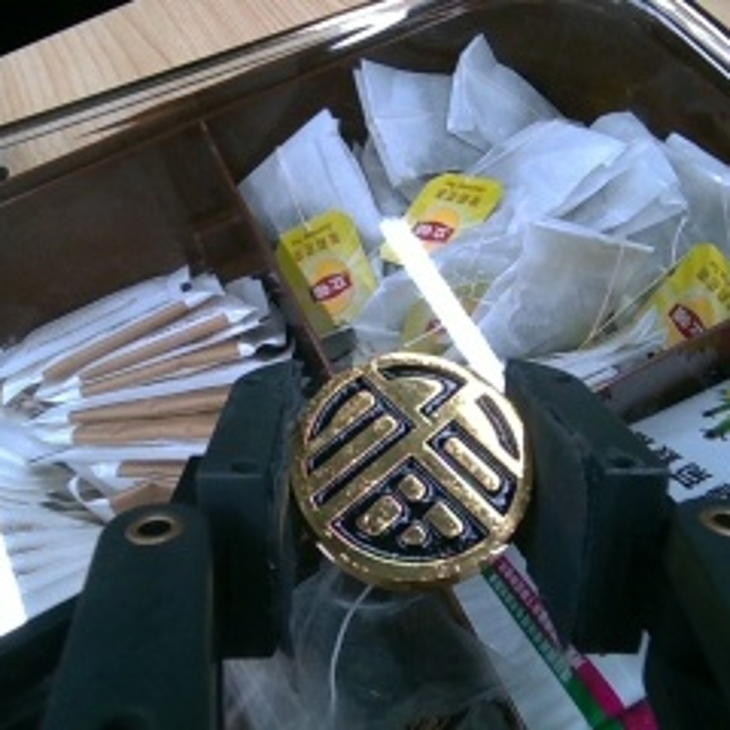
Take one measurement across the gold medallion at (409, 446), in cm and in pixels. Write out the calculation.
Actual size ≈ 3.2 cm
Endpoints: (409, 354), (409, 585)
Apparent size = 585 − 354 = 231 px
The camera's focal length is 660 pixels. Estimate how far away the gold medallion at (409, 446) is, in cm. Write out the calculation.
Distance = focal length × actual size / apparent size = 660 × 3.2 / 231 = 9.1 cm
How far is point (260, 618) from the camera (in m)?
0.073
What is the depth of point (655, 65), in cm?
18.5
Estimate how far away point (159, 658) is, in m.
0.052
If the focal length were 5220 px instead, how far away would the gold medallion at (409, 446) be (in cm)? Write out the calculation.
Distance = focal length × actual size / apparent size = 5220 × 3.2 / 231 = 72.3 cm
